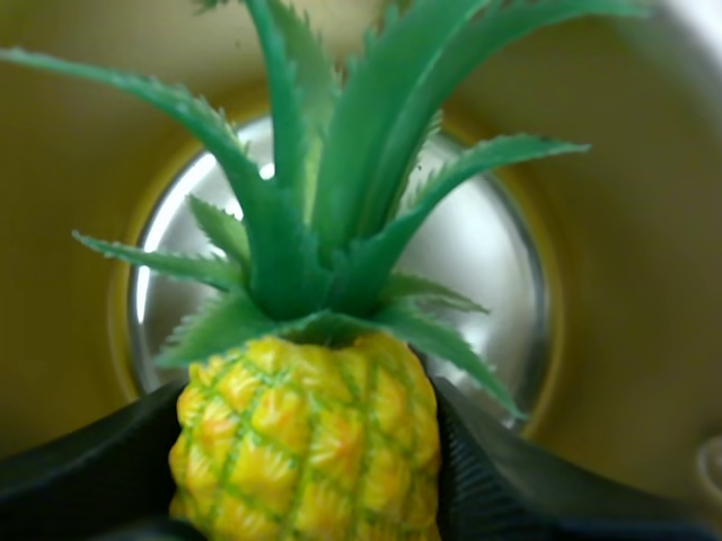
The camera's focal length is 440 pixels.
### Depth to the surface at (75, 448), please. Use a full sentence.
The surface at (75, 448) sits 7.3 cm from the camera.

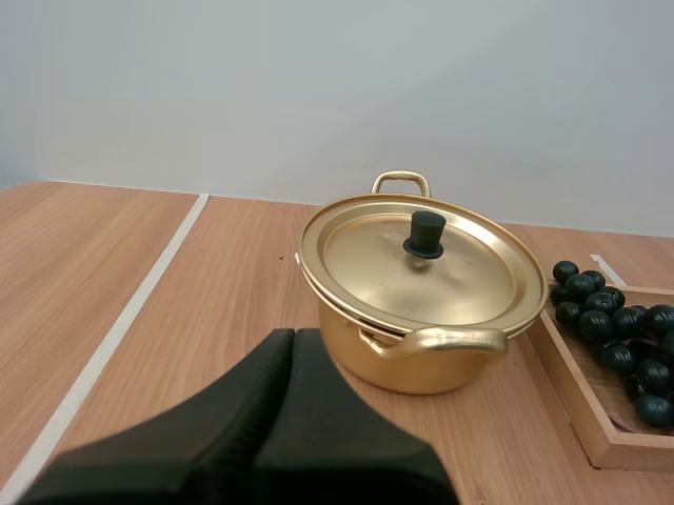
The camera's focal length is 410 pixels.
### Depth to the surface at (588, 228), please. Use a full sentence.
The surface at (588, 228) sits 51.0 cm from the camera.

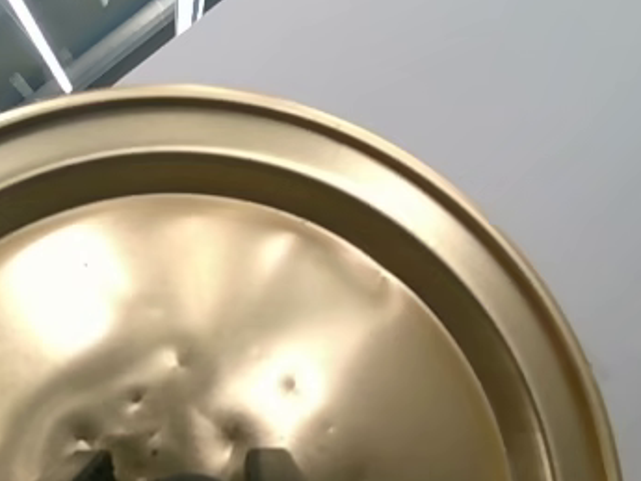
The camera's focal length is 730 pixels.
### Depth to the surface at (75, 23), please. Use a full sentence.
The surface at (75, 23) sits 323.1 cm from the camera.

